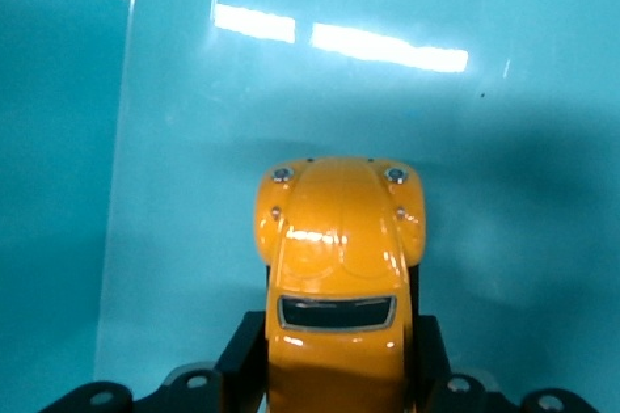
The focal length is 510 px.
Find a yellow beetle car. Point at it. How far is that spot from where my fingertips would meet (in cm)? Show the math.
Where the fingertips would meet: pixel (340, 360), depth ≈ 16.4 cm
Yellow beetle car: pixel (340, 222), depth ≈ 13.5 cm
Forward = object depth − fingertip depth = 13.5 − 16.4 = -2.9 cm
Right of the fingertips ≈ 0.2 cm
Down from the fingertips ≈ -4.8 cm
Total distance = √(forward² + right² + down²) = √((-2.9)² + 0.2² + (-4.8)²) = 5.6 cm
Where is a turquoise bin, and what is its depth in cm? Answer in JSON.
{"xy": [547, 28], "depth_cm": 17.5}
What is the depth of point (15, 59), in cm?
14.4
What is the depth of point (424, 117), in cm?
18.4
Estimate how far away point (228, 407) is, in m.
0.120
